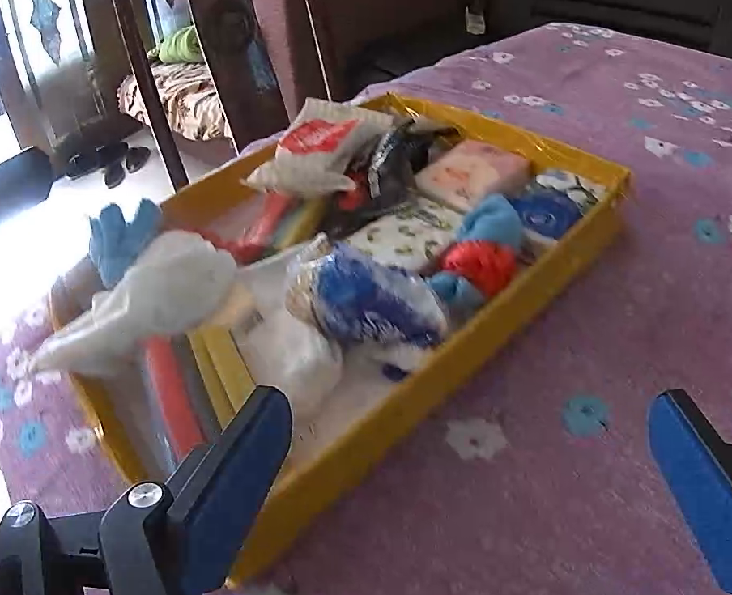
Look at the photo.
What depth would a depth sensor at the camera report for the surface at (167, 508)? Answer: 7.5 cm
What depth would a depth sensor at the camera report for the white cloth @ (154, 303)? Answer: 23.7 cm
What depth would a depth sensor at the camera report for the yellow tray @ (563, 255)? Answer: 23.5 cm
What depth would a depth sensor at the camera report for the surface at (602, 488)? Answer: 17.8 cm
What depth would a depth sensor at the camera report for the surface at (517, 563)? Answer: 16.5 cm
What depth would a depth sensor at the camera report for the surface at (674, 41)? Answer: 111.0 cm
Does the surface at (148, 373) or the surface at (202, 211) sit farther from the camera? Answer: the surface at (202, 211)
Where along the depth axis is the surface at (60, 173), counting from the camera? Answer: 254.3 cm
